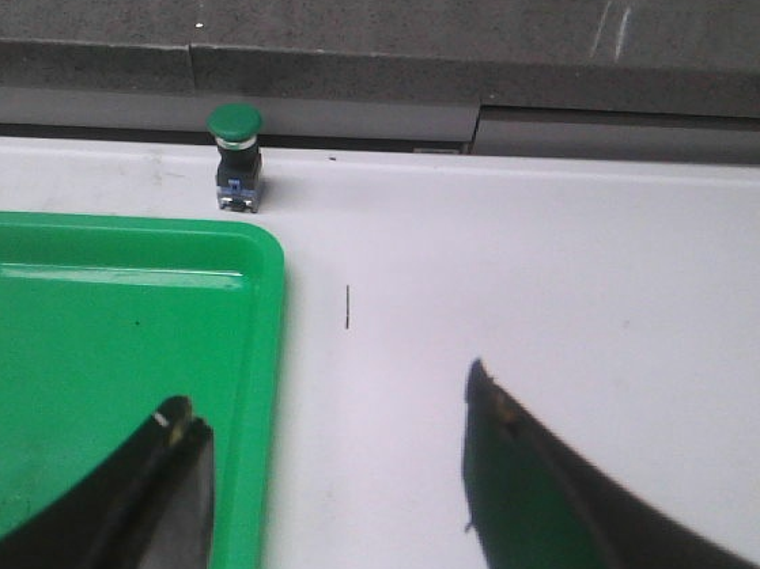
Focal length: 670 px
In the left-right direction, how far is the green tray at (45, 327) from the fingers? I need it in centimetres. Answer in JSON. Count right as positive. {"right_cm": -18.2}
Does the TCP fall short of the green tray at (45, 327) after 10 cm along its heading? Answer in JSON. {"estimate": true}
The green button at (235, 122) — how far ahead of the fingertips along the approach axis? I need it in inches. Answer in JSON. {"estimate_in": 14.6}
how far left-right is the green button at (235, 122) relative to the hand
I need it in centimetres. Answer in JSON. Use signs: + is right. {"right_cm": -6.5}
